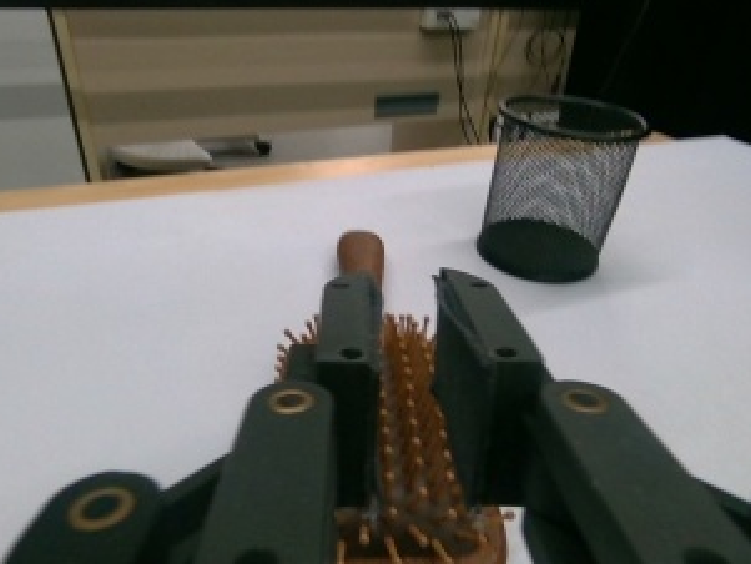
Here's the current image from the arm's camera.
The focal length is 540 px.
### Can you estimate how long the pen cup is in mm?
125

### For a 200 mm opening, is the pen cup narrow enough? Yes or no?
Yes

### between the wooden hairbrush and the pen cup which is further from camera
pen cup

